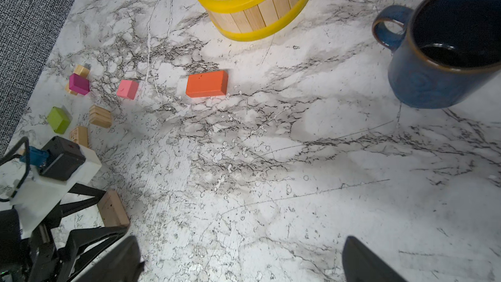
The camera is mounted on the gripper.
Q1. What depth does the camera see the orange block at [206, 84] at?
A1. 11.5 in or so.

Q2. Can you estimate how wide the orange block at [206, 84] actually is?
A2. It's about 1.3 in across.

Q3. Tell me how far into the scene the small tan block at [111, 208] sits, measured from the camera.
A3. It's roughly 12.0 in from the lens.

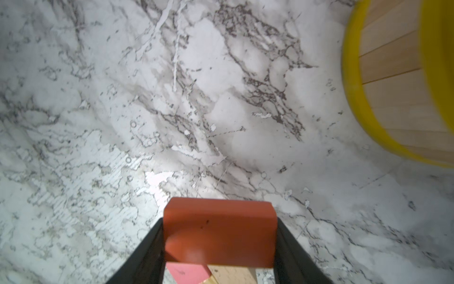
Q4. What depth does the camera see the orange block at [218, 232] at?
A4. 3.3 in or so.

